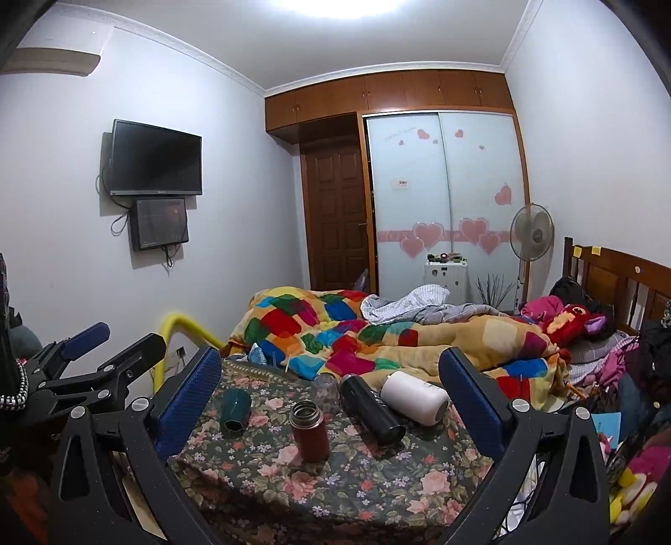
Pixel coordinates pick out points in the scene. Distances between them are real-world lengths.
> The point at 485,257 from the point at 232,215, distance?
roughly 2.27 m
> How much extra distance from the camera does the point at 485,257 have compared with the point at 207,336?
roughly 0.40 m
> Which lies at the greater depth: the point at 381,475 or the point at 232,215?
the point at 232,215
